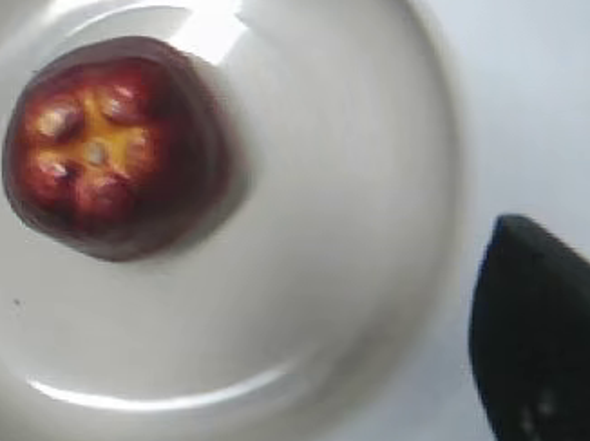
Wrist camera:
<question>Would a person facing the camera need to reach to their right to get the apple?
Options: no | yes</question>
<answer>yes</answer>
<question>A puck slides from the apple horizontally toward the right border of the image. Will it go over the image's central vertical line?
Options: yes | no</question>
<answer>yes</answer>
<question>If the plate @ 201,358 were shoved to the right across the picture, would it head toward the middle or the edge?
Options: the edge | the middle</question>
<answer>the middle</answer>
